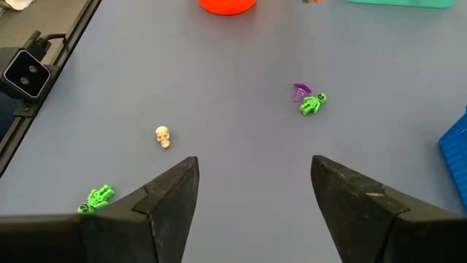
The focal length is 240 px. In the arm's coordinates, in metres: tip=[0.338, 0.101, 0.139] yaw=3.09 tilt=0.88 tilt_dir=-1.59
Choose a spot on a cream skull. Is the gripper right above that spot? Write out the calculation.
Cream skull: pixel (162, 136)
Spot straight below the gripper: (249, 220)
Gap right in the image ≈ -0.092 m
Gap up in the image ≈ 0.084 m
Image right, in the arm's axes = (cos(yaw), sin(yaw)) = (cos(3.09), sin(3.09)) = (-0.999, 0.052)
Image up, in the arm's axes = (-sin(yaw), cos(yaw)) = (-0.052, -0.999)
Move = gap right × image right + gap up × image up = -0.092 × (-0.999, 0.052) + 0.084 × (-0.052, -0.999) = (0.088, -0.089) m
New position = tip + move = (0.338, 0.101) + (0.088, -0.089) = (0.426, 0.012) m
Distance to move = √(0.088² + (-0.089)²) = 0.125 m
Lined up (within 0.02 m)? 0.125 ≥ 0.02, so no
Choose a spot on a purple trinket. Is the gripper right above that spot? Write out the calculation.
Purple trinket: pixel (300, 90)
Spot straight below the gripper: (249, 220)
Gap right in the image ≈ 0.068 m
Gap up in the image ≈ 0.149 m
Image right, in the arm's axes = (cos(yaw), sin(yaw)) = (cos(3.09), sin(3.09)) = (-0.999, 0.052)
Image up, in the arm's axes = (-sin(yaw), cos(yaw)) = (-0.052, -0.999)
Move = gap right × image right + gap up × image up = 0.068 × (-0.999, 0.052) + 0.149 × (-0.052, -0.999) = (-0.076, -0.145) m
New position = tip + move = (0.338, 0.101) + (-0.076, -0.145) = (0.262, -0.044) m
Distance to move = √((-0.076)² + (-0.145)²) = 0.164 m
Lined up (within 0.02 m)? 0.164 ≥ 0.02, so no
